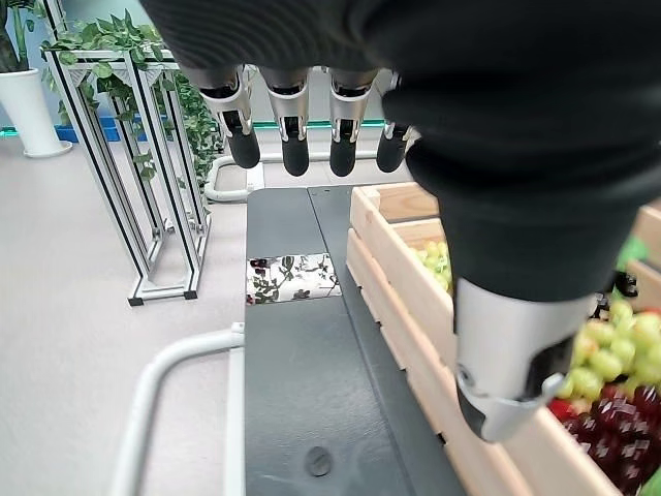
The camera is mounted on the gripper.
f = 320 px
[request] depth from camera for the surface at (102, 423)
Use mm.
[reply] 966
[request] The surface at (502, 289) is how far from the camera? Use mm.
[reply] 67
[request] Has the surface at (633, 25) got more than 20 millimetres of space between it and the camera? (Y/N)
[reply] Y
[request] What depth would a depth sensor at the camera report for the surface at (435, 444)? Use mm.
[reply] 299
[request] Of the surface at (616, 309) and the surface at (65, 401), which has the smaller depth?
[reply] surface at (616, 309)
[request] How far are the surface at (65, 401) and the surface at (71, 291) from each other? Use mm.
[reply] 633
